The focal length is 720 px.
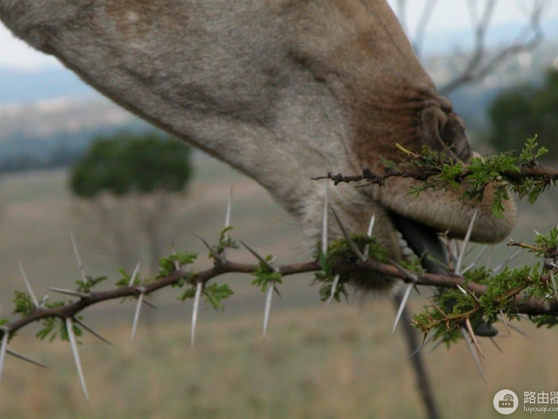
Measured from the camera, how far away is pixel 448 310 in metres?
1.92

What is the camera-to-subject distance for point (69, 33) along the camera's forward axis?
2.47 metres

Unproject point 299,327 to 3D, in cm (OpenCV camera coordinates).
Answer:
(57, 331, 2042)

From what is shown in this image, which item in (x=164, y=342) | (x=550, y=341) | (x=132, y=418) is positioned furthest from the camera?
(x=164, y=342)

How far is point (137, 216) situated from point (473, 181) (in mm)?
29958

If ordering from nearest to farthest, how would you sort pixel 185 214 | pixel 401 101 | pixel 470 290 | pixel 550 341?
pixel 470 290 < pixel 401 101 < pixel 550 341 < pixel 185 214

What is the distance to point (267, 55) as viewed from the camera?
243 centimetres

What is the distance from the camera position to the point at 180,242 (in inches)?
1400

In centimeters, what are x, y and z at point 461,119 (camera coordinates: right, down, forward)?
(61, -30, 242)

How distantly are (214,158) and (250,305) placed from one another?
3838 centimetres

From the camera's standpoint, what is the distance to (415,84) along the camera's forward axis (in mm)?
2383

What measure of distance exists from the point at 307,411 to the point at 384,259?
26.5 feet

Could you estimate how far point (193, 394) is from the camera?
11.6 m

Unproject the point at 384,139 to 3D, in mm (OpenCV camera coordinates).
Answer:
(339, -224, 2332)

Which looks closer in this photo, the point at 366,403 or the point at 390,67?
the point at 390,67

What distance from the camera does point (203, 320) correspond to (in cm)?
3513

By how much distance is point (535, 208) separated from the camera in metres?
23.4

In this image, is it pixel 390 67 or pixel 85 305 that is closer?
pixel 85 305

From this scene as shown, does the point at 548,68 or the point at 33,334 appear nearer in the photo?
the point at 548,68

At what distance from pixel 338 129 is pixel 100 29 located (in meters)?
0.87

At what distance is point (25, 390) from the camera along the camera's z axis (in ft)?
39.8

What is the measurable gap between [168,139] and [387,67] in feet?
96.6

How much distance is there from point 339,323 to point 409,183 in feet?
63.4
